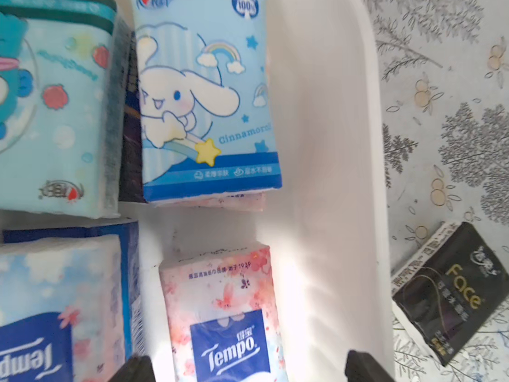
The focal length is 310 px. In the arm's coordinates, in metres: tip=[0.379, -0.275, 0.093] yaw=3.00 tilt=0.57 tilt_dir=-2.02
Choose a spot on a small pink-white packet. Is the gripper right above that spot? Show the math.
Small pink-white packet: pixel (227, 343)
Where the gripper would land: (225, 320)
Error right in the image ~ 0.001 m
Error up in the image ~ -0.010 m
Image right, in the arm's axes = (cos(yaw), sin(yaw)) = (cos(3.00), sin(3.00)) = (-0.990, 0.141)
Image up, in the arm's axes = (-sin(yaw), cos(yaw)) = (-0.141, -0.990)
Move = error right * image right + error up * image up = 0.001 * (-0.990, 0.141) + (-0.010) * (-0.141, -0.990) = (0.000, 0.010) m
New position = tip + move = (0.379, -0.275) + (0.000, 0.010) = (0.379, -0.265) m
Length of the move = sqrt(0.000**2 + 0.010**2) = 0.010 m
Lined up (within 0.02 m)? 0.010 < 0.02, so yes
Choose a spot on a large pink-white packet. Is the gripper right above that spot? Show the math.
Large pink-white packet: pixel (21, 343)
Where the gripper would land: (225, 320)
Error right in the image ~ -0.069 m
Error up in the image ~ 0.005 m (measured parallel to the ground, though from here the point appears below the landing spot)
Image right, in the arm's axes = (cos(yaw), sin(yaw)) = (cos(3.00), sin(3.00)) = (-0.990, 0.141)
Image up, in the arm's axes = (-sin(yaw), cos(yaw)) = (-0.141, -0.990)
Move = error right * image right + error up * image up = -0.069 * (-0.990, 0.141) + 0.005 * (-0.141, -0.990) = (0.068, -0.015) m
New position = tip + move = (0.379, -0.275) + (0.068, -0.015) = (0.447, -0.290) m
Length of the move = sqrt(0.068**2 + (-0.015)**2) = 0.070 m
Lined up (within 0.02 m)? 0.070 >= 0.02, so no
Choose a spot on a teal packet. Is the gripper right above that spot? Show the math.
Teal packet: pixel (26, 104)
Where the gripper would land: (225, 320)
Error right in the image ~ -0.069 m
Error up in the image ~ 0.078 m
Image right, in the arm's axes = (cos(yaw), sin(yaw)) = (cos(3.00), sin(3.00)) = (-0.990, 0.141)
Image up, in the arm's axes = (-sin(yaw), cos(yaw)) = (-0.141, -0.990)
Move = error right * image right + error up * image up = -0.069 * (-0.990, 0.141) + 0.078 * (-0.141, -0.990) = (0.057, -0.087) m
New position = tip + move = (0.379, -0.275) + (0.057, -0.087) = (0.436, -0.362) m
Length of the move = sqrt(0.057**2 + (-0.087)**2) = 0.104 m
Lined up (within 0.02 m)? 0.104 >= 0.02, so no
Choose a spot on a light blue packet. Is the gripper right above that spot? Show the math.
Light blue packet: pixel (203, 94)
Where the gripper would land: (225, 320)
Error right in the image ~ -0.011 m
Error up in the image ~ 0.083 m
Image right, in the arm's axes = (cos(yaw), sin(yaw)) = (cos(3.00), sin(3.00)) = (-0.990, 0.141)
Image up, in the arm's axes = (-sin(yaw), cos(yaw)) = (-0.141, -0.990)
Move = error right * image right + error up * image up = -0.011 * (-0.990, 0.141) + 0.083 * (-0.141, -0.990) = (-0.001, -0.084) m
New position = tip + move = (0.379, -0.275) + (-0.001, -0.084) = (0.378, -0.359) m
Length of the move = sqrt((-0.001)**2 + (-0.084)**2) = 0.084 m
Lined up (within 0.02 m)? 0.084 >= 0.02, so no
